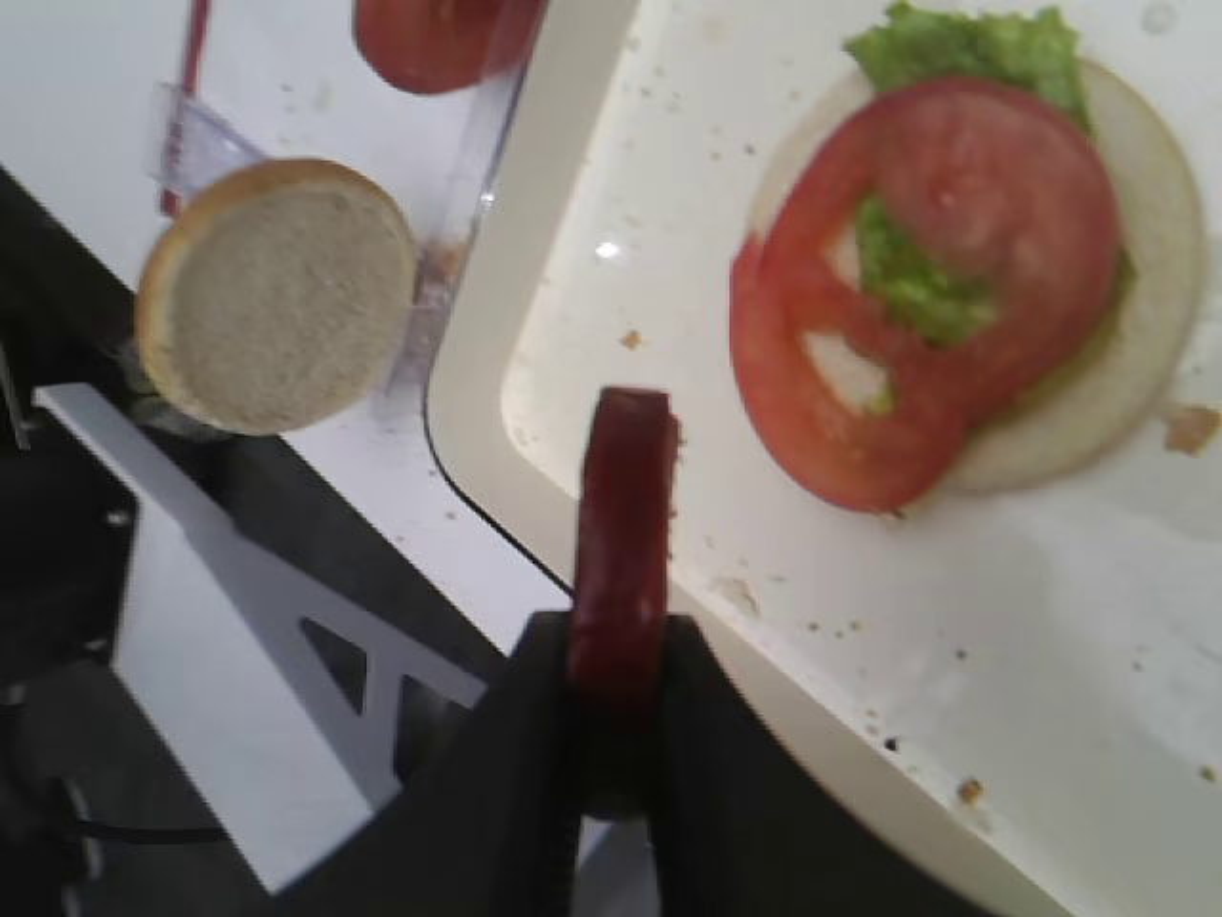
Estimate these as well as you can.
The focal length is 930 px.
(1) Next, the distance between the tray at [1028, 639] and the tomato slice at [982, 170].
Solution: Estimated: 10.6 cm.
